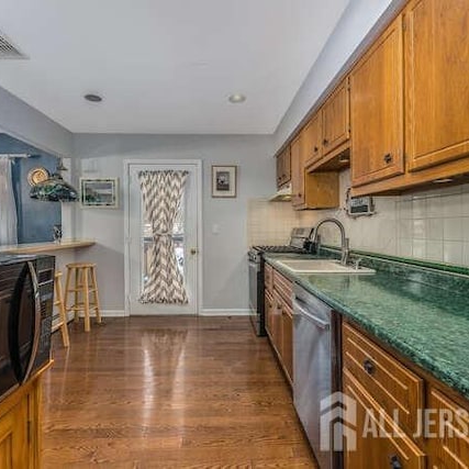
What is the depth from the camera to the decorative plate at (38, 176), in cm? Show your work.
Edge pixels: (27, 179), (48, 171)
Actual span across the view ≈ 31.3 cm
Span in the image = √((48 - 27)² + (179 - 171)²) = 22 px
Focal length ≈ 340 px
Distance = focal length · actual span / span in the image = 340 · 31.3 / 22 = 483.7 cm
